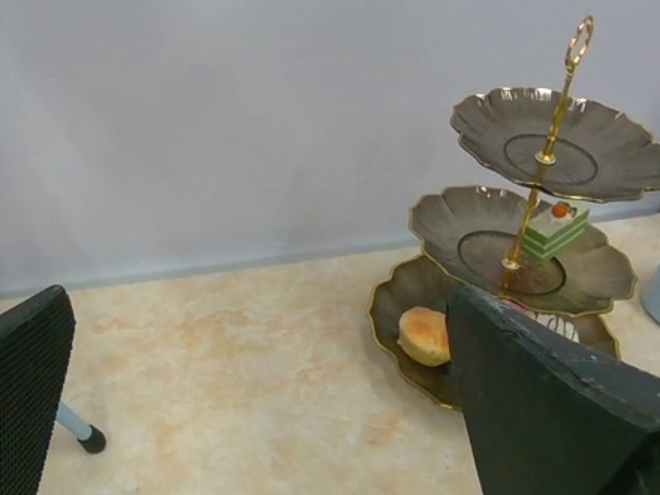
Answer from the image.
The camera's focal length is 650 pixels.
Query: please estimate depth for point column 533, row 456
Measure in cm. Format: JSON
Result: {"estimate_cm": 10.8}
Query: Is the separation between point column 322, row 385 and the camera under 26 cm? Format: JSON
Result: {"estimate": false}
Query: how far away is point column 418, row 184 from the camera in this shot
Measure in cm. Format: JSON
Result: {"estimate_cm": 82.8}
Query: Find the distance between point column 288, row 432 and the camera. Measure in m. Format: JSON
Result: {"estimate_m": 0.594}
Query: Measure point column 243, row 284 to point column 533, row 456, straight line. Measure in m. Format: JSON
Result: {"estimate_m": 0.655}
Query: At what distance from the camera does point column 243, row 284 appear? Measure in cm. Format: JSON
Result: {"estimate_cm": 74.9}
